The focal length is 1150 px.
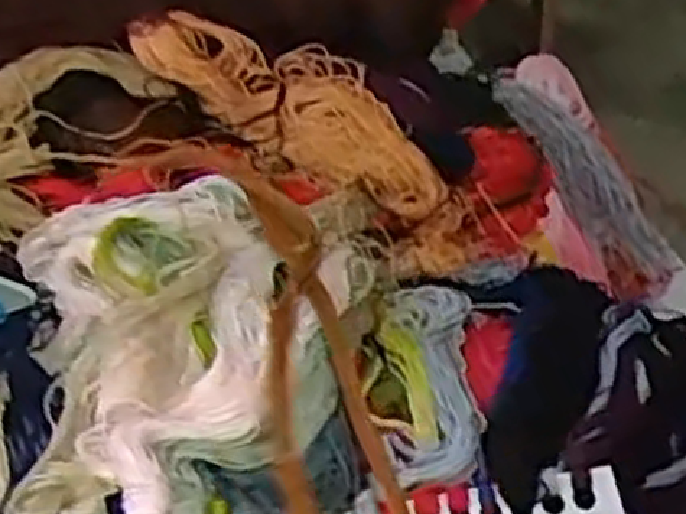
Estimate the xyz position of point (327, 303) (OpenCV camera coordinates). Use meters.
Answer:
(-0.008, 0.023, 0.569)

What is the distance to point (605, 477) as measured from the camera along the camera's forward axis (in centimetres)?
49.3

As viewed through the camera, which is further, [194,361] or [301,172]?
[301,172]

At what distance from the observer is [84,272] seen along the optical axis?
1.972ft

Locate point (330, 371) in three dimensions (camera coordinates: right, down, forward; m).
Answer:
(-0.006, 0.053, 0.530)

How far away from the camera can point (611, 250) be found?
1.610 metres

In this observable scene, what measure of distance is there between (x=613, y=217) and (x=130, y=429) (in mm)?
1193

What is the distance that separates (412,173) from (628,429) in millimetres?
241

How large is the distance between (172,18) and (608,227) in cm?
101.9

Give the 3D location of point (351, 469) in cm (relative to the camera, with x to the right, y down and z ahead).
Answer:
(0.4, 9.6, 51.7)

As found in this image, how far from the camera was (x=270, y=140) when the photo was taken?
0.712 metres

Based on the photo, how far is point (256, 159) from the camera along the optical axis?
2.240ft

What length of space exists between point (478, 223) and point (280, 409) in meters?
0.266

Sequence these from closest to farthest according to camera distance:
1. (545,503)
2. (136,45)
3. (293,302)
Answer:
(545,503)
(293,302)
(136,45)

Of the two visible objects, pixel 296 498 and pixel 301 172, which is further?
pixel 301 172

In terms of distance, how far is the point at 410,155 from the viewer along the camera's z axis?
717 millimetres

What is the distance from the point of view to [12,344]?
0.625 meters

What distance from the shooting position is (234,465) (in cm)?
51.3

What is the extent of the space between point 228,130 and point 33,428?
0.253 metres

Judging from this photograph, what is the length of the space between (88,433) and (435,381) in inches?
6.25

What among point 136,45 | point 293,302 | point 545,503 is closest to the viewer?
point 545,503

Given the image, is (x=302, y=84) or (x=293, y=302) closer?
(x=293, y=302)

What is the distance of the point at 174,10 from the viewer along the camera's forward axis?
69.6cm
